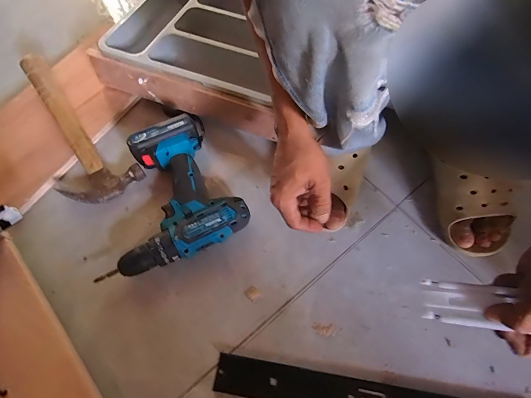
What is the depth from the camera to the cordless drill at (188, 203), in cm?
45.5
